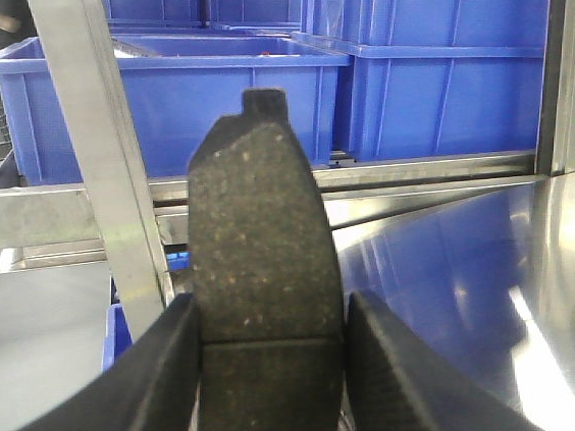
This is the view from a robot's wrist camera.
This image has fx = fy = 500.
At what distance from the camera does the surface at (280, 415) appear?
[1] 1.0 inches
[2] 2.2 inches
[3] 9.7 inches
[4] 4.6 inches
4

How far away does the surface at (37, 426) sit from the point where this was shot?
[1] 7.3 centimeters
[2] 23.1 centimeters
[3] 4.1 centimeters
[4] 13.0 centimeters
1

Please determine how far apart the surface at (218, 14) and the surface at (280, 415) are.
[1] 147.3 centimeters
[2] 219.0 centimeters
1

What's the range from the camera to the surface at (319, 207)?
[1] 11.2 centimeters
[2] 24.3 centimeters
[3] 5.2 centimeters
1

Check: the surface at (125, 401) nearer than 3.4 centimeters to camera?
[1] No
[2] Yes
1

